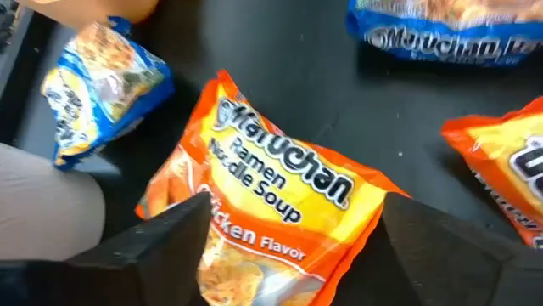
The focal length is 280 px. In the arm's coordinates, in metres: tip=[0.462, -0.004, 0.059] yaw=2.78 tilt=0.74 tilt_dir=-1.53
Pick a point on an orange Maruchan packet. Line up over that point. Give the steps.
Orange Maruchan packet: pixel (297, 198)
Where the gripper would land: (313, 211)
Gap right in the picture ≈ -0.008 m
Gap up in the picture ≈ 0.007 m
Picture right, in the arm's axes = (cos(yaw), sin(yaw)) = (cos(2.78), sin(2.78)) = (-0.935, 0.354)
Picture up, in the arm's axes = (-sin(yaw), cos(yaw)) = (-0.354, -0.935)
Move = gap right · picture right + gap up · picture up = -0.008 · (-0.935, 0.354) + 0.007 · (-0.354, -0.935) = (0.005, -0.009) m
Goal = tip + move = (0.462, -0.004) + (0.005, -0.009) = (0.467, -0.013) m
Length of the move = √(0.005² + (-0.009)²) = 0.010 m
Lined up to begin with (within 0.02 m)? 0.010 < 0.02, so yes
